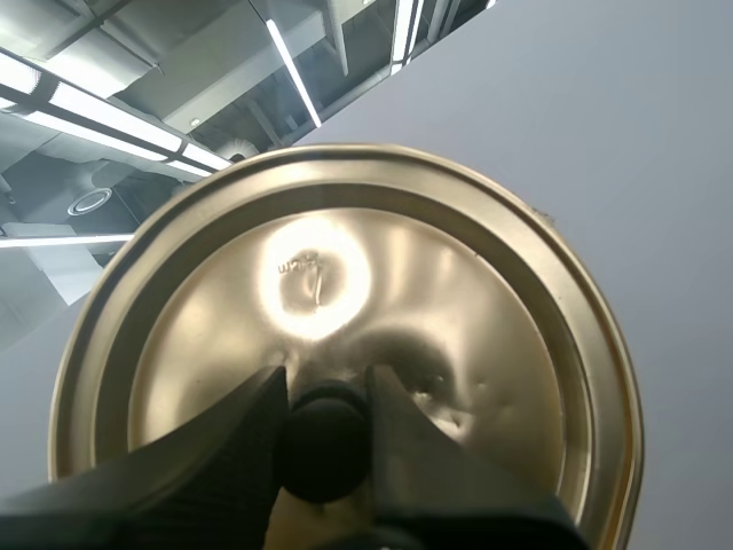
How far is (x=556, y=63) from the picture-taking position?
14.81 inches

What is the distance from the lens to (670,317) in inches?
14.70

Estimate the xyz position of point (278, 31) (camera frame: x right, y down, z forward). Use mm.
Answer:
(-490, -1239, 2259)

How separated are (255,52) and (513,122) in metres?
2.326

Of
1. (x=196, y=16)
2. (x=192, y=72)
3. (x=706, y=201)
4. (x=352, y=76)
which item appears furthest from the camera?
(x=352, y=76)

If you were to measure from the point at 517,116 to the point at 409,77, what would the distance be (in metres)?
0.097

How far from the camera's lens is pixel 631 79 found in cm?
37.1

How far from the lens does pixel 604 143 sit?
1.218ft

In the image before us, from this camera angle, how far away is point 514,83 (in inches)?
14.83

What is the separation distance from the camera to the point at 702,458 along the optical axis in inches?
15.30

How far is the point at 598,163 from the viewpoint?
0.371m

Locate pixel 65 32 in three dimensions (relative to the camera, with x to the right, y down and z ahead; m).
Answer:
(-1.214, -0.949, 1.734)

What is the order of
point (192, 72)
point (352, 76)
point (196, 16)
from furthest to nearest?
1. point (352, 76)
2. point (192, 72)
3. point (196, 16)

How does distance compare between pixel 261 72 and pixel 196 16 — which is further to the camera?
pixel 261 72

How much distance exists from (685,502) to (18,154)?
8.137 ft

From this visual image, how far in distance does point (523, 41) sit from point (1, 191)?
2.468m

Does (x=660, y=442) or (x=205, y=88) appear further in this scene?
(x=205, y=88)

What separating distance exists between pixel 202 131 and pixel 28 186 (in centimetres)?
98.6

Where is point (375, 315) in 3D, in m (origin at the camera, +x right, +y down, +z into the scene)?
(0.000, 0.013, 0.144)

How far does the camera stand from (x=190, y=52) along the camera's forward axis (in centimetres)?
211.8

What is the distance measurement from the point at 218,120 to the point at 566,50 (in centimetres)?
269.2

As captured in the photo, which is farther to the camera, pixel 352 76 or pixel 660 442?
pixel 352 76

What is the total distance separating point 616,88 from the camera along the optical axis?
37.2cm
